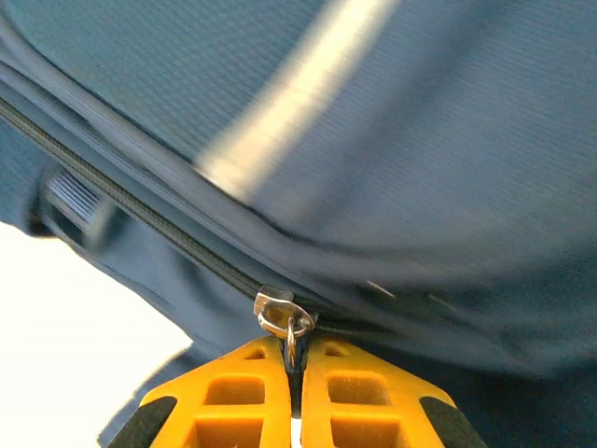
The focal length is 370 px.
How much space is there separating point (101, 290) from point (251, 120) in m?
0.173

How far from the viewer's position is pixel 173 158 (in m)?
0.094

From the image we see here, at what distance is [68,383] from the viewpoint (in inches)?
8.86

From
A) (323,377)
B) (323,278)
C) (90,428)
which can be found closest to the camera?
(323,377)

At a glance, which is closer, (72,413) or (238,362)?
(238,362)

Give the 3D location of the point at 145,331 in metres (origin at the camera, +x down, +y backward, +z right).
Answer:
(0.061, -0.203, -0.084)

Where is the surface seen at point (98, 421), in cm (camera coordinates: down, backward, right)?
(11.9, -21.7, -11.8)

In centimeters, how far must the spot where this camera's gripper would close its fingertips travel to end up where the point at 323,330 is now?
0.9

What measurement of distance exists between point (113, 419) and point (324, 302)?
0.190 metres

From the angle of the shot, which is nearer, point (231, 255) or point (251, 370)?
point (251, 370)

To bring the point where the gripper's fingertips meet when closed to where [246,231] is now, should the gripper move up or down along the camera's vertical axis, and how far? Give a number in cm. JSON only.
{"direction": "up", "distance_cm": 3.2}

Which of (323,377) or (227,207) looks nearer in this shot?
(323,377)

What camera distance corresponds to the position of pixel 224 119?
0.297 feet

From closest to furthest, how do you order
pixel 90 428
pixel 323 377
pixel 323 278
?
pixel 323 377
pixel 323 278
pixel 90 428

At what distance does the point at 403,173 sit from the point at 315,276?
0.108 ft

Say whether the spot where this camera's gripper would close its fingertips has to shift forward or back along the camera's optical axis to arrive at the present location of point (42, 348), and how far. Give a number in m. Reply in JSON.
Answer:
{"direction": "forward", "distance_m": 0.138}

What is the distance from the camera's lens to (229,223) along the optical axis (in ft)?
0.308

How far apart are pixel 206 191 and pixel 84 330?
180mm

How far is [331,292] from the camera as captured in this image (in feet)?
0.308

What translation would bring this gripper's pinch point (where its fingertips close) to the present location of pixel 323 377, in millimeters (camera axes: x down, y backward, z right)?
(-4, 24, 4)

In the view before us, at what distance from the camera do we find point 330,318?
96mm

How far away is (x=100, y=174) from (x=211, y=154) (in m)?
0.039

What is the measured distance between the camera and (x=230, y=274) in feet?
0.324

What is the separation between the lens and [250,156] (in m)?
0.090

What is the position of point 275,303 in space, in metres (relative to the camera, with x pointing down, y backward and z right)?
(0.018, -0.083, -0.005)

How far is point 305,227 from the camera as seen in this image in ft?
0.293
